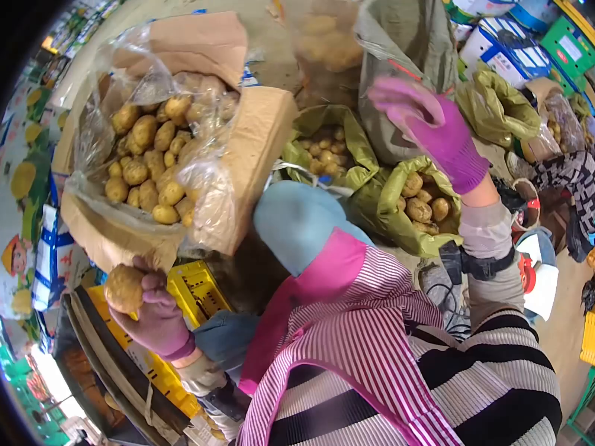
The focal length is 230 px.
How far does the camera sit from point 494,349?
0.421ft

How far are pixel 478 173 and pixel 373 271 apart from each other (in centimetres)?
25.4

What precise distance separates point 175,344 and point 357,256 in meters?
0.329

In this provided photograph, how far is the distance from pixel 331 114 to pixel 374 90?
16.30 inches

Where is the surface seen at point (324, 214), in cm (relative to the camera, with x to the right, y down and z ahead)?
(4.2, -1.3, 36.2)

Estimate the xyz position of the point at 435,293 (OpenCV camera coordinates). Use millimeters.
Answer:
(533, 270, 740)

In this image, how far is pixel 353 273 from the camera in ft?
1.219

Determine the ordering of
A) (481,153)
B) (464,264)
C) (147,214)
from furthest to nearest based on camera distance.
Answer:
(481,153) → (147,214) → (464,264)

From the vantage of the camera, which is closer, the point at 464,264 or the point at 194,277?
the point at 464,264

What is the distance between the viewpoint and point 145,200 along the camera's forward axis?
0.486m

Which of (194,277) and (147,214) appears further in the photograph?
(194,277)

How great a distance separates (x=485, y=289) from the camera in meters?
0.226

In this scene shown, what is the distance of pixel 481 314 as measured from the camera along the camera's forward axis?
0.763 feet

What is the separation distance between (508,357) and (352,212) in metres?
0.632

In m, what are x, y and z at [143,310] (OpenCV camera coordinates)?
(-0.243, 0.126, 0.274)

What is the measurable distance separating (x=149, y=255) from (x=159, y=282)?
0.067 meters

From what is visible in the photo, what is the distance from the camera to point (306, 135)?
76.5 centimetres

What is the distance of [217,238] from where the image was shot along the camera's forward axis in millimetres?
338

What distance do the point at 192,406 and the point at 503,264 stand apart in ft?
2.317

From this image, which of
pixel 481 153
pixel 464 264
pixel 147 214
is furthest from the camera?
pixel 481 153

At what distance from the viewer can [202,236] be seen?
1.102 ft

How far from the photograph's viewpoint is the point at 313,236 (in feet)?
1.148
